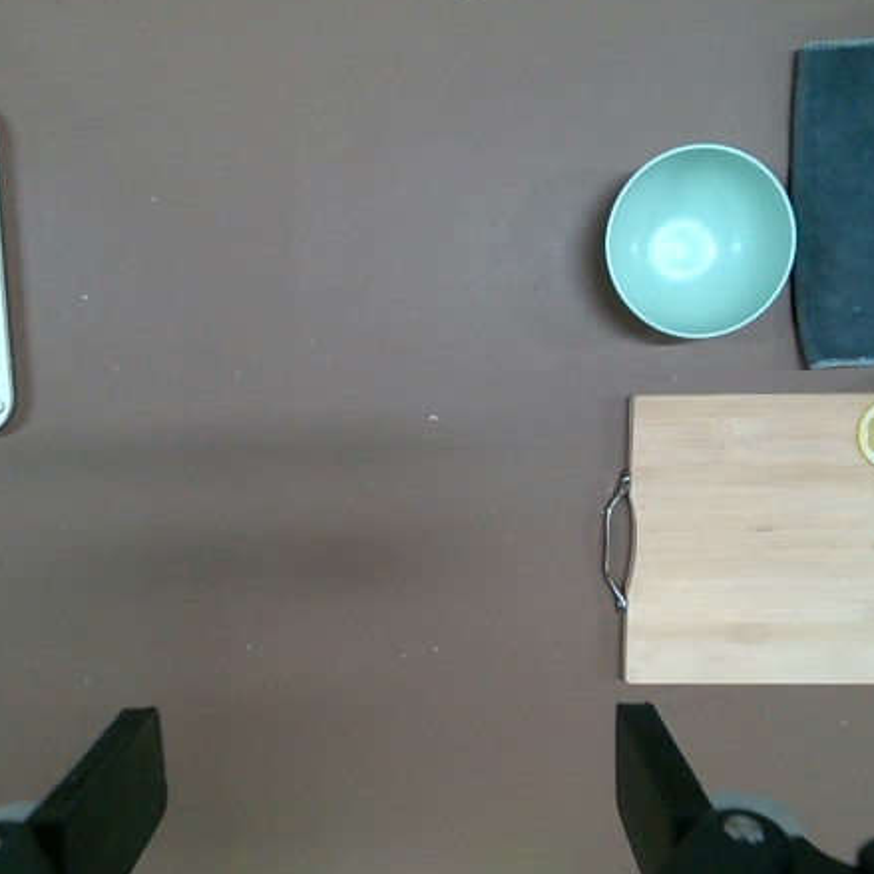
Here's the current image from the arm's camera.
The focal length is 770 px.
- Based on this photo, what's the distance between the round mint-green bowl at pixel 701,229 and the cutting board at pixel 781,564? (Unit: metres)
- 0.270 metres
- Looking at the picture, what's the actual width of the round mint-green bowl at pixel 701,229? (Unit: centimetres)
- 13.1 centimetres
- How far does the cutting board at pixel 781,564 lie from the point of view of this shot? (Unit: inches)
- 24.1 inches
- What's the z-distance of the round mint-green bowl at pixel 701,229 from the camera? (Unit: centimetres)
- 57.4 centimetres
